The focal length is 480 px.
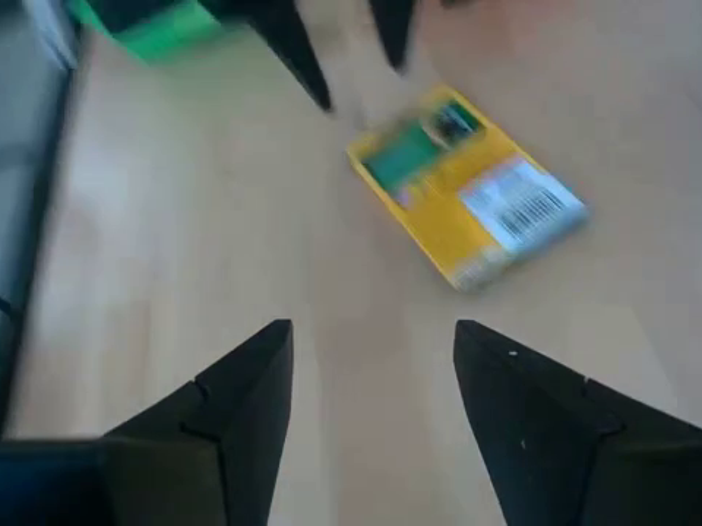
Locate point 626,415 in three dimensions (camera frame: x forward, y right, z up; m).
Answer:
(0.066, 0.038, -0.021)

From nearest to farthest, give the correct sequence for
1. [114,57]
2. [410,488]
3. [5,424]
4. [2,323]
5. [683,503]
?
[683,503] → [410,488] → [5,424] → [2,323] → [114,57]

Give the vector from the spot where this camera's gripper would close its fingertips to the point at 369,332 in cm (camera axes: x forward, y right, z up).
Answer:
(11.9, 0.2, -1.5)

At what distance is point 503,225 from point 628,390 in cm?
8.6

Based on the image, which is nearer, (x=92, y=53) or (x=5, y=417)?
(x=5, y=417)

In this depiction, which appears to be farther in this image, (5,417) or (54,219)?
(54,219)

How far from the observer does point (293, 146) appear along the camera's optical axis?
0.296 m

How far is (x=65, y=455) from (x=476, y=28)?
324 mm

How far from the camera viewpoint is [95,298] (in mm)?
286

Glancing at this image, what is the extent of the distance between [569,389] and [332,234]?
19.4 cm

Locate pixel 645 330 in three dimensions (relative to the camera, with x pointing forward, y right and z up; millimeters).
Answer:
(197, 120, -28)

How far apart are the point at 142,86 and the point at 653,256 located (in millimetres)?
366

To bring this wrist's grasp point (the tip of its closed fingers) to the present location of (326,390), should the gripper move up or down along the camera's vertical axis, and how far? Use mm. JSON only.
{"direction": "down", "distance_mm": 42}

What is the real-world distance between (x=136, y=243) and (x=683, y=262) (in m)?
0.293

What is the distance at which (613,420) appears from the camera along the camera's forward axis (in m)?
0.065

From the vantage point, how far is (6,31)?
1.558 ft

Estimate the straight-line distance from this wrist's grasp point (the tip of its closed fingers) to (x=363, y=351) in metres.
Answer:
0.118

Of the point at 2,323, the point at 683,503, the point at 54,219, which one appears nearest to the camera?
the point at 683,503

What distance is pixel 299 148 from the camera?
0.293 metres

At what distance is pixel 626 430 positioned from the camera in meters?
0.062

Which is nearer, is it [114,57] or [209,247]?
[209,247]

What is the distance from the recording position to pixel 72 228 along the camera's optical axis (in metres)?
0.319

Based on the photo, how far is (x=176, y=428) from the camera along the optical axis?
2.28 inches

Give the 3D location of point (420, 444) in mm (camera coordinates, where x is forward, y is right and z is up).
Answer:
(201, 29, -77)

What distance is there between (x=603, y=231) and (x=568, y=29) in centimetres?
13.4

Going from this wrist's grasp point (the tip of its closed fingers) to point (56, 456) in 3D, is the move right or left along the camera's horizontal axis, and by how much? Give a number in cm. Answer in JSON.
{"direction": "left", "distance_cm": 2.8}

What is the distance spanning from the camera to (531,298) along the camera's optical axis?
21.5cm
